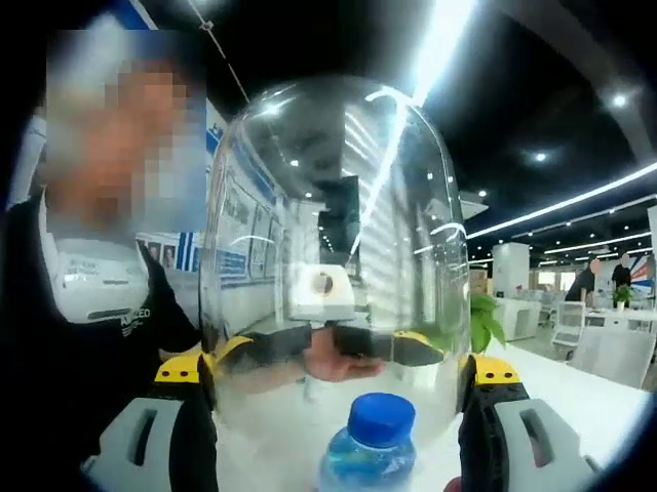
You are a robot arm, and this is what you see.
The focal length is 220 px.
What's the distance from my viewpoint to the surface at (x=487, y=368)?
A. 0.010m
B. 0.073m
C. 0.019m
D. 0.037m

B. 0.073m

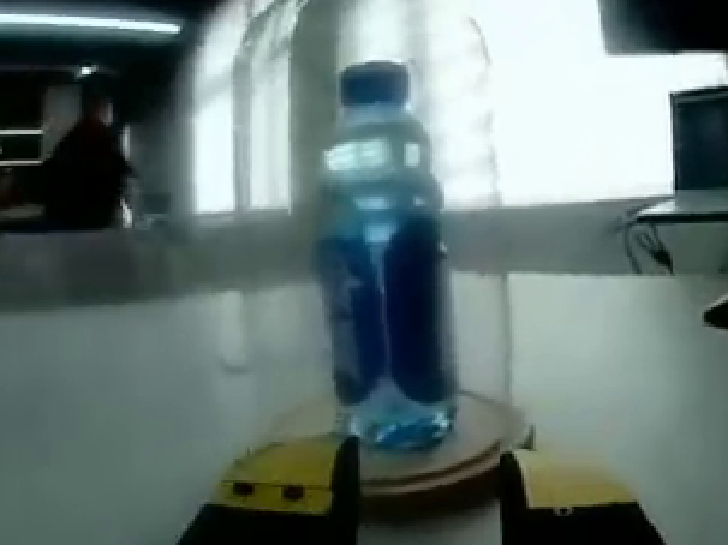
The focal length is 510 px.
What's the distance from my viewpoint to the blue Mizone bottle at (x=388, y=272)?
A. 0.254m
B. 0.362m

A. 0.254m

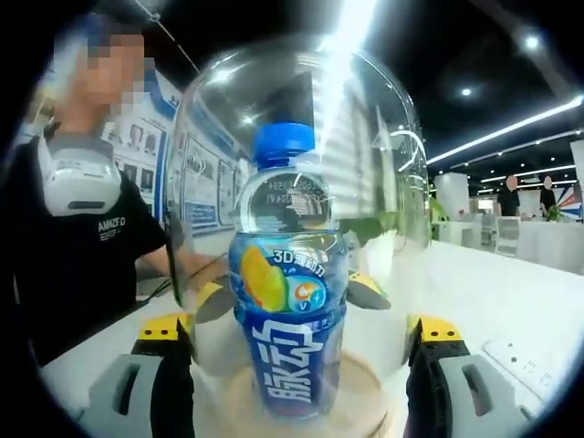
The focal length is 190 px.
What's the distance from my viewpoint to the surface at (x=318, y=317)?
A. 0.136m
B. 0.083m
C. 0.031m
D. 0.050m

B. 0.083m

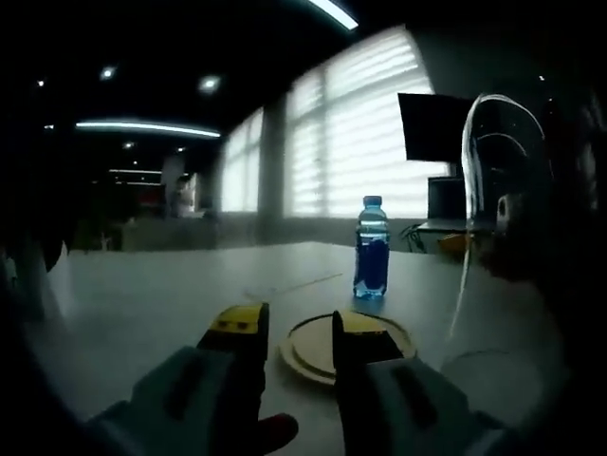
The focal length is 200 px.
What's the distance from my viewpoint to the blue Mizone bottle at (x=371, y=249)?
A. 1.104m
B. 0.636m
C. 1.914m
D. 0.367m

D. 0.367m

